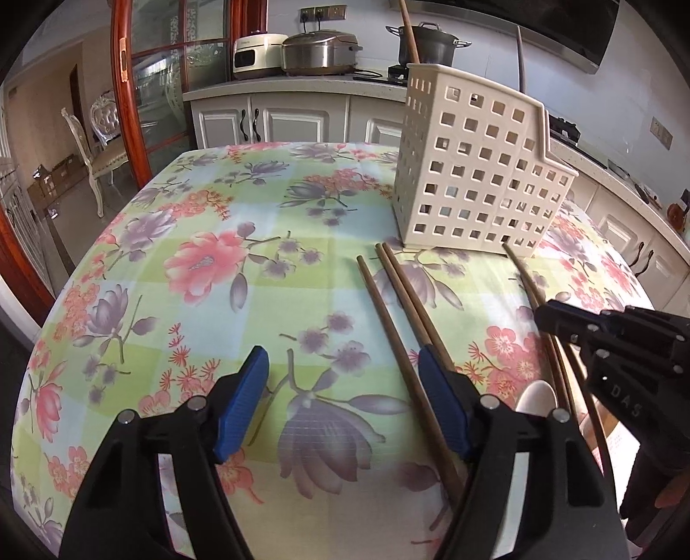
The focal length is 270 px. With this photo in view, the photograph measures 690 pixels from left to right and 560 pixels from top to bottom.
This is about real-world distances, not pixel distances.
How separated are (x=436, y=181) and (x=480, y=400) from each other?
0.150 meters

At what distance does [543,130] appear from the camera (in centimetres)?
12.4

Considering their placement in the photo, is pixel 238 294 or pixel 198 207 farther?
pixel 198 207

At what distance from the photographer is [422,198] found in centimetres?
18.2

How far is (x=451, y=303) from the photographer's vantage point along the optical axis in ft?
0.602

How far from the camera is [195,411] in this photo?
6.7 centimetres

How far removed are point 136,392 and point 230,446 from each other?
0.112 meters

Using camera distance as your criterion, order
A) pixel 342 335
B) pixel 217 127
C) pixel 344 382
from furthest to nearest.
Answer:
pixel 217 127, pixel 342 335, pixel 344 382

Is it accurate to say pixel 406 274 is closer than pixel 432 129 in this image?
No

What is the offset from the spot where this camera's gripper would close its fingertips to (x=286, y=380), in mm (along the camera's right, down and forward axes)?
(-32, 19, 9)

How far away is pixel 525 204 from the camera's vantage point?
0.583 ft

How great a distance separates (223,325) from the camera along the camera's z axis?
160mm

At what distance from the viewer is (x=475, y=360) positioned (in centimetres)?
15.2

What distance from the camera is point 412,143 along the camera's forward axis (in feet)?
0.594

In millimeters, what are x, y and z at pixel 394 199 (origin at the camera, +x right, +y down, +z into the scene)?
(50, -83, 251)

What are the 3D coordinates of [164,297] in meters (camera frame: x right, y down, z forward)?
(-0.137, 0.011, 0.170)

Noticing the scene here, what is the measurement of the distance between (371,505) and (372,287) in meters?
0.138

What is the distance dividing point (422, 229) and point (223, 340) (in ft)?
0.554

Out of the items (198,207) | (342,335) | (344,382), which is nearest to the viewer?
(344,382)

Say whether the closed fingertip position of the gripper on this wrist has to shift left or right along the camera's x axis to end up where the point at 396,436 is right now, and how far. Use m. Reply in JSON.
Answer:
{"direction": "right", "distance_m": 0.028}

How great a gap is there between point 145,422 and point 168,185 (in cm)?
35.3

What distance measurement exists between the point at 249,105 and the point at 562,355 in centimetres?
103.9

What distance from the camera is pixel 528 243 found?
21.1cm

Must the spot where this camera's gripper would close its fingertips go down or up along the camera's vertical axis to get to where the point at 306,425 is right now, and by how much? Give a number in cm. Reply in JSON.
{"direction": "down", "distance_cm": 3.9}

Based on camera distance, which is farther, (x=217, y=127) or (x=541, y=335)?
(x=217, y=127)

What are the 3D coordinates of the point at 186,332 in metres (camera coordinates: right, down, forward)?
(-0.105, 0.033, 0.154)

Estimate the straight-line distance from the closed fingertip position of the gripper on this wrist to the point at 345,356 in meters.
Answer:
0.023
